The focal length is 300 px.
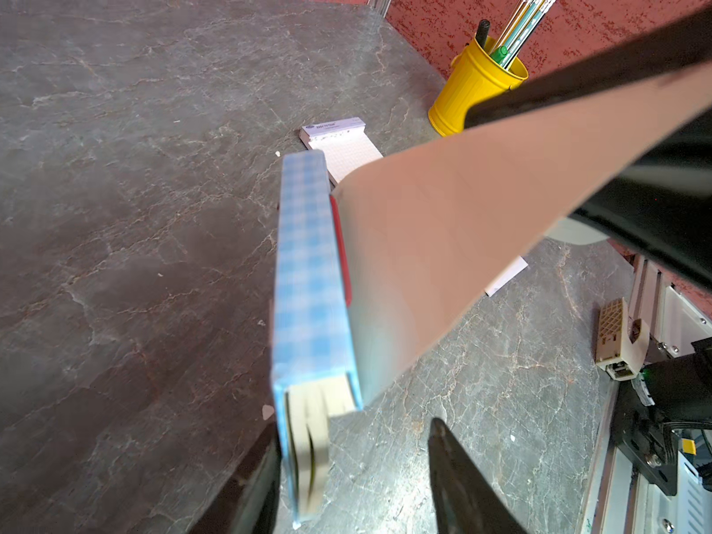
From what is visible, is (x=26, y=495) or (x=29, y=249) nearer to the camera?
(x=26, y=495)

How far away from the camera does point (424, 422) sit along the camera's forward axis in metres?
0.24

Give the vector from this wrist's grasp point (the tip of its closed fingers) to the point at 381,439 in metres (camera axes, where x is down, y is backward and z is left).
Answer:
(0.071, -0.129, -0.019)

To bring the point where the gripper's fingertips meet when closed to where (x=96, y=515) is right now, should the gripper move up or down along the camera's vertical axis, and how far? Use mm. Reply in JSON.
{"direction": "down", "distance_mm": 69}

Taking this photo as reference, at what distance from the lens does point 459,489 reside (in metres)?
0.07

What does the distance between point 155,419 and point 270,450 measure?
0.475ft

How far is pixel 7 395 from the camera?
16.1 cm

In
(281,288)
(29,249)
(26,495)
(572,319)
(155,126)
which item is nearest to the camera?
(281,288)

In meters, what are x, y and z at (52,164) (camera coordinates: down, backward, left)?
(-0.073, -0.228, 0.232)

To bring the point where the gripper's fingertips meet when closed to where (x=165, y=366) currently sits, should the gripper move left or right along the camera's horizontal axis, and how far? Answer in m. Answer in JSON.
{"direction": "left", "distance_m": 0.124}

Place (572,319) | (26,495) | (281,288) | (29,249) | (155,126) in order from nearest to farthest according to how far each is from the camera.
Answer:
(281,288), (26,495), (29,249), (155,126), (572,319)

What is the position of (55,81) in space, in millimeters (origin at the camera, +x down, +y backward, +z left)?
(-154, -264, 267)

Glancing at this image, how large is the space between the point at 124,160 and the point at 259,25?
0.31 metres

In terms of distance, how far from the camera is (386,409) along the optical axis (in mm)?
237

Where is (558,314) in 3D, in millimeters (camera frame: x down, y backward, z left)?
(57, -381, -256)

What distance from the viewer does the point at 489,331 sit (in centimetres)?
32.1

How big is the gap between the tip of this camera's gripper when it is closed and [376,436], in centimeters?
14.7

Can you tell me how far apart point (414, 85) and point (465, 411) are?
0.50m

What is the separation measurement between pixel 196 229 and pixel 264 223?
56 millimetres

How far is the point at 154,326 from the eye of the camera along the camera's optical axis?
20.3 cm

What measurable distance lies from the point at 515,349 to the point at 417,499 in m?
0.18

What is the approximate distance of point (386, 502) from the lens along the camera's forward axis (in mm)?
207

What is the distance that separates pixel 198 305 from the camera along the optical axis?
8.69 inches

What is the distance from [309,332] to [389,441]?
0.654 feet

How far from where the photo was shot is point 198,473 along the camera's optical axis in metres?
0.18

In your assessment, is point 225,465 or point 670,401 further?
point 670,401

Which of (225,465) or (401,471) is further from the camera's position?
(401,471)
